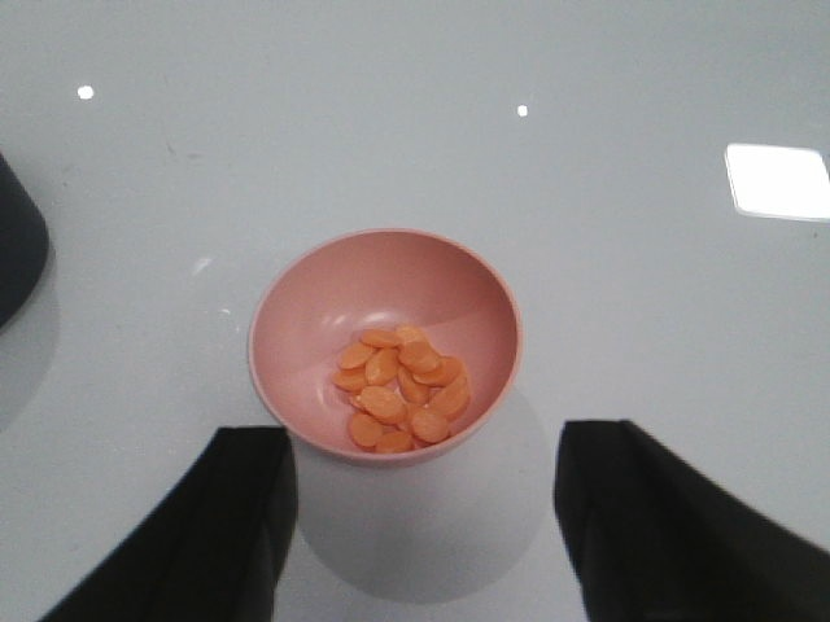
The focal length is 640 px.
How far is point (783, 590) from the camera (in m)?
0.067
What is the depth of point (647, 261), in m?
0.414
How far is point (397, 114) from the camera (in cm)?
50.9
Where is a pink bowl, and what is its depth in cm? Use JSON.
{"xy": [379, 277], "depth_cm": 37.6}
